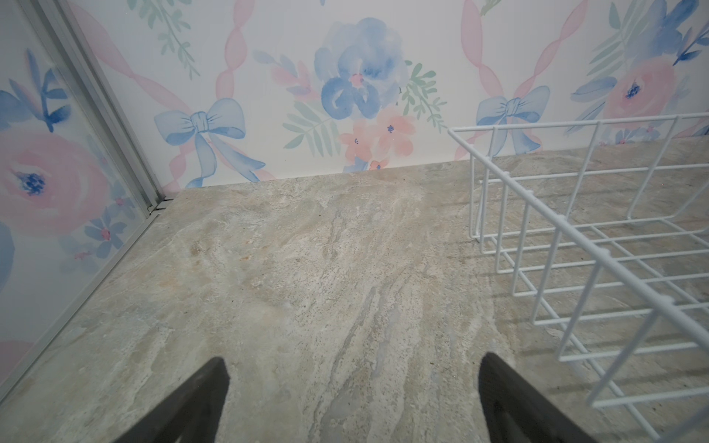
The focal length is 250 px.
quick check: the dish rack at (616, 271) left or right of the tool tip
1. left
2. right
2. right

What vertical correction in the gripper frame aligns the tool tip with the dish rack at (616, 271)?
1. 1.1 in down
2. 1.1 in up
2. 1.1 in up

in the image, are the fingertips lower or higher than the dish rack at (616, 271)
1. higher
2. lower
2. lower

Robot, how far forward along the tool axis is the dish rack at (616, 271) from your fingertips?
0.8 in.

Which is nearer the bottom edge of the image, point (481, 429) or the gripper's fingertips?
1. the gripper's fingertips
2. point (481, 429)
2. point (481, 429)

